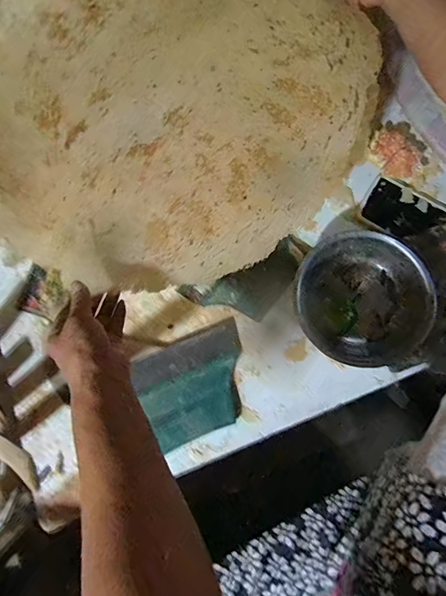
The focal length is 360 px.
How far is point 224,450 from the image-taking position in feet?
1.738

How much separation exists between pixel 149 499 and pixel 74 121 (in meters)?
0.446

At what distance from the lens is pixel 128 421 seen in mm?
318

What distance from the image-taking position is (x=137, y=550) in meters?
0.257

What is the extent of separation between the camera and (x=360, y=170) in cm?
52.5

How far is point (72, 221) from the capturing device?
17.45 inches

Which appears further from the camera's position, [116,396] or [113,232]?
[113,232]

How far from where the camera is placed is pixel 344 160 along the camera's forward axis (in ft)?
1.242

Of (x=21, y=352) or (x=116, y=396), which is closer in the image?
(x=116, y=396)

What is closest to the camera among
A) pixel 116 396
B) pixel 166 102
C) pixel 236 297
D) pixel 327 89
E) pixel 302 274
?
pixel 116 396

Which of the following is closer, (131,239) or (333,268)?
(131,239)

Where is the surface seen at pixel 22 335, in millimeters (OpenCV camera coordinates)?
(-290, 46, 541)

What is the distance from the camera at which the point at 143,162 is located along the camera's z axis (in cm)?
42.5

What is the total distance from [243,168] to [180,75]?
150 millimetres

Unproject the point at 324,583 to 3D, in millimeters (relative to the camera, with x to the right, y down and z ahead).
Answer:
(98, 264, 403)

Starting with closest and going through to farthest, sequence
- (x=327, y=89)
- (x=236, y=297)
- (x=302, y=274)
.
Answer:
(x=327, y=89)
(x=302, y=274)
(x=236, y=297)

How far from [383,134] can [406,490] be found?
1.533 ft

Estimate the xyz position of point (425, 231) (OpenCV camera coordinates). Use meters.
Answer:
(0.292, -0.102, 0.506)

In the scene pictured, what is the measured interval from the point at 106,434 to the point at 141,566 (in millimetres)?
86

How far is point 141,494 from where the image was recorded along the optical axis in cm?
28.4

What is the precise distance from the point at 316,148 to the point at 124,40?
0.313 m

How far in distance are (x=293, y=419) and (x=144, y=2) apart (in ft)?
2.039

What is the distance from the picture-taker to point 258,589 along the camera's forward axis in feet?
1.412
